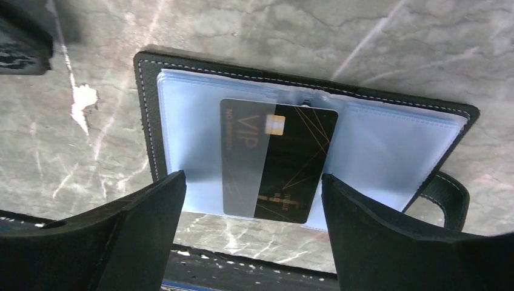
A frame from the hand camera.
Is the black VIP card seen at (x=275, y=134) less broad than 11 cm?
(A) No
(B) Yes
B
Taking the card holder seen at (x=399, y=131) as the fixed target, in which direction, right or left, must the black VIP card travel within the frame?
(A) left
(B) right
B
